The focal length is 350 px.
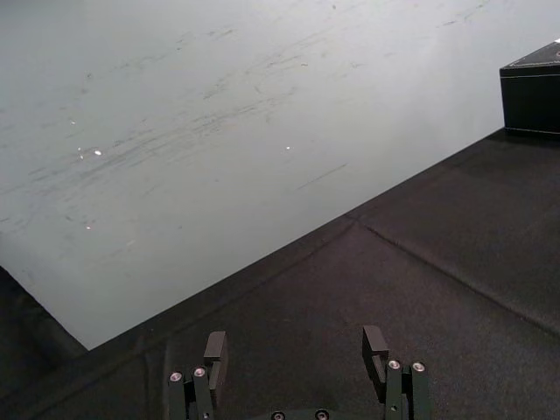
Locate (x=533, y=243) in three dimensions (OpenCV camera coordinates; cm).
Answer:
(24.6, 3.3, 33.9)

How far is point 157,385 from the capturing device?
39.3cm

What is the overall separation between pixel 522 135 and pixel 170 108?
22.93 inches

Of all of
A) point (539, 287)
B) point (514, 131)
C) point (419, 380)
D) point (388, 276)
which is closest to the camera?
point (419, 380)

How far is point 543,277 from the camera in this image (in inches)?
11.77

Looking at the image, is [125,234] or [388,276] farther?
[125,234]

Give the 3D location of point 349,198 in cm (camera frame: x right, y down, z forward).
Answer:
(13.8, -2.5, 72.3)

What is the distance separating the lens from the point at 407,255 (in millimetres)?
405

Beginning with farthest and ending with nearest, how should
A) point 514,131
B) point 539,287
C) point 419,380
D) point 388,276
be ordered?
1. point 514,131
2. point 388,276
3. point 539,287
4. point 419,380

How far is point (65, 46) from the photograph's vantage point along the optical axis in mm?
569

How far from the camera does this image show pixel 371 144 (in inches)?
27.69

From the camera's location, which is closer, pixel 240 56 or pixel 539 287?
pixel 539 287

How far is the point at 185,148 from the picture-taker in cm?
62.3

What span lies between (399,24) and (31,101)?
2.177 feet

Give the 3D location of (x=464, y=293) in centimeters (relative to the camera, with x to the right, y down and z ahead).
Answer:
(16.9, 7.8, 32.2)

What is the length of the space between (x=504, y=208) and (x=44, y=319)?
771 millimetres

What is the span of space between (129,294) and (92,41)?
456 mm

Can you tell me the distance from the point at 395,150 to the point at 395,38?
213 mm

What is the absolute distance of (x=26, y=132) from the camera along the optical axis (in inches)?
22.96

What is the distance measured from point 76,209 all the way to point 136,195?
107mm

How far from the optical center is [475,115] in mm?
756

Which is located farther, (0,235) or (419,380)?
(0,235)

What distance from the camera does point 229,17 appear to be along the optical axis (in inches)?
23.29
